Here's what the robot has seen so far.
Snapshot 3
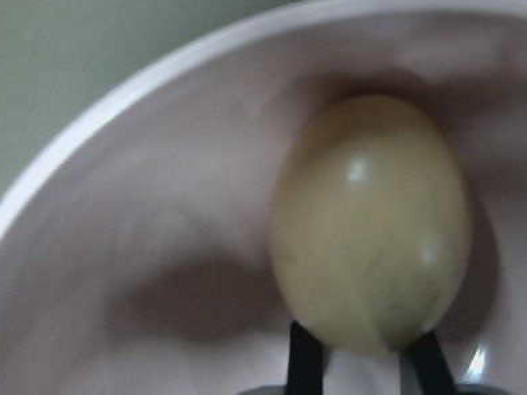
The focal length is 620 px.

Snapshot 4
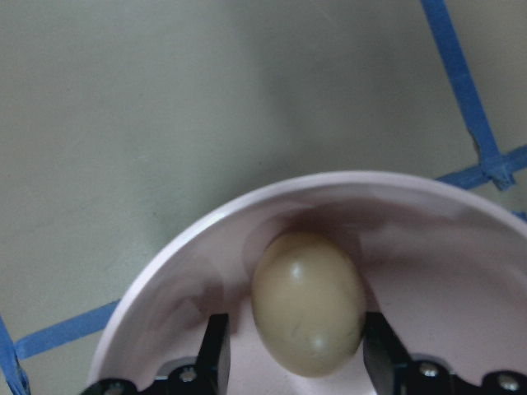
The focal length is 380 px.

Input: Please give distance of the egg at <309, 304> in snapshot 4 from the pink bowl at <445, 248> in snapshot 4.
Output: Roughly 6.5 cm
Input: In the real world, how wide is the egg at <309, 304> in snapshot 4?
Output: Roughly 4.5 cm
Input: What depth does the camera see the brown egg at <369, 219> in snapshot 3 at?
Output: Roughly 14.0 cm
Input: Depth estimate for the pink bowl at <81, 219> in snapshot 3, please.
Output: Roughly 15.4 cm
